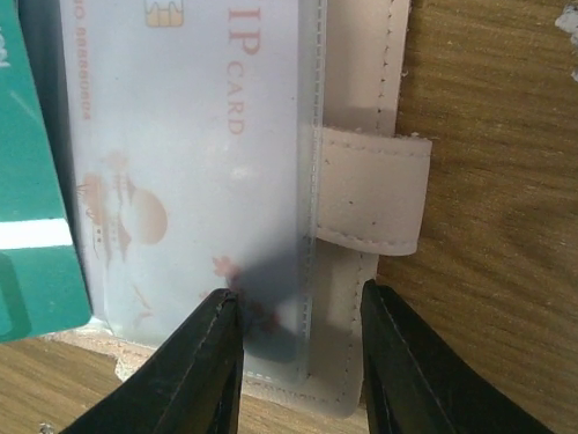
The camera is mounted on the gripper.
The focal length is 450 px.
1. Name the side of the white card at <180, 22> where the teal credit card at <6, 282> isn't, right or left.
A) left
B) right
B) right
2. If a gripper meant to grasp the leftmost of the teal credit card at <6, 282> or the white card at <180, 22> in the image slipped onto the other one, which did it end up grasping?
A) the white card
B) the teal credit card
A) the white card
